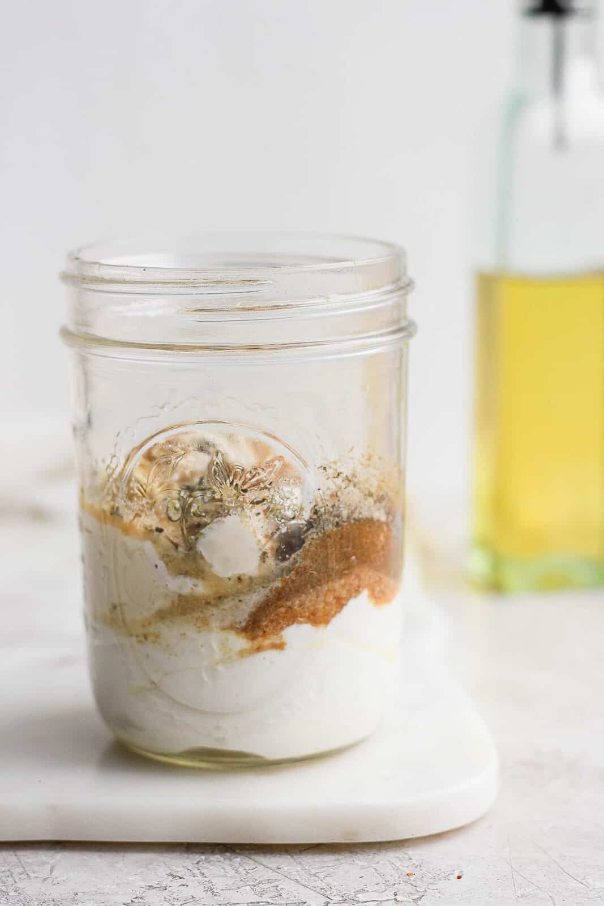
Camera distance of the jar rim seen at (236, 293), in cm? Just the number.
40.3
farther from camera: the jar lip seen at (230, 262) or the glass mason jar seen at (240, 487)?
jar lip
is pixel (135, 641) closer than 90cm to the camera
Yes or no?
Yes.
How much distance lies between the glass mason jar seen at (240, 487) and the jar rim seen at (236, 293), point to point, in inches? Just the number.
1.8
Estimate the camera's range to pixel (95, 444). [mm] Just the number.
427
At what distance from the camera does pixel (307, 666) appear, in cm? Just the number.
41.7
